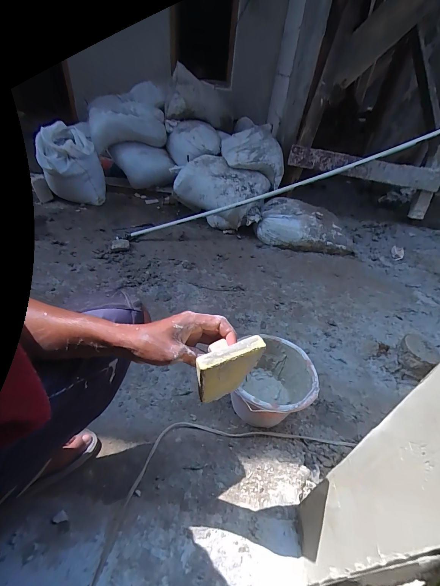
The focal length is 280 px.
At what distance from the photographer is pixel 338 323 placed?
1105 mm

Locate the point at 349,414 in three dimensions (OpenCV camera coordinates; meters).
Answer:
(0.381, 0.360, 0.829)

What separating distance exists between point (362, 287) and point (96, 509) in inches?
48.93

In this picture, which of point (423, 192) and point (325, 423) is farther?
point (423, 192)

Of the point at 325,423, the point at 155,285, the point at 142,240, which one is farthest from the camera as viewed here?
the point at 142,240

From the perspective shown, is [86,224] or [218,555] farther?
[86,224]

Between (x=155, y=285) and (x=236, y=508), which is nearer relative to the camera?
(x=236, y=508)

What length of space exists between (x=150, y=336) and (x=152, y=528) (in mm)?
419

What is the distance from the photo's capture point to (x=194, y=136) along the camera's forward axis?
1.663 meters

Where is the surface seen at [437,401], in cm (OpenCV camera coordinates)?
(20.4, 10.2, 26.3)

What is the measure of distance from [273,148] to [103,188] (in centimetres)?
103.8

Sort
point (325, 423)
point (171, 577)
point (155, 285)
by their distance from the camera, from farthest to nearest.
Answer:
point (155, 285)
point (325, 423)
point (171, 577)

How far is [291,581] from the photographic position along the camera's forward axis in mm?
489

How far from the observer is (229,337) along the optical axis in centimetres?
38.4

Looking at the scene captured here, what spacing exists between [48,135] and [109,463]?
1.608 meters

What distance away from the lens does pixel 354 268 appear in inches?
54.07

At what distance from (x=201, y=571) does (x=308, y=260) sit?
4.027 ft

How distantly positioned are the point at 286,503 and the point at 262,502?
0.171 feet

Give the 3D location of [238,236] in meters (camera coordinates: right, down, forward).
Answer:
(0.099, -0.309, 1.538)

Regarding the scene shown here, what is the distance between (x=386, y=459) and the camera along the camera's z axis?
324 millimetres

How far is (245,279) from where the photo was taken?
125.6 cm

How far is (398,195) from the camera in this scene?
1.824 meters

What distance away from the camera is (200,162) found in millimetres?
1558
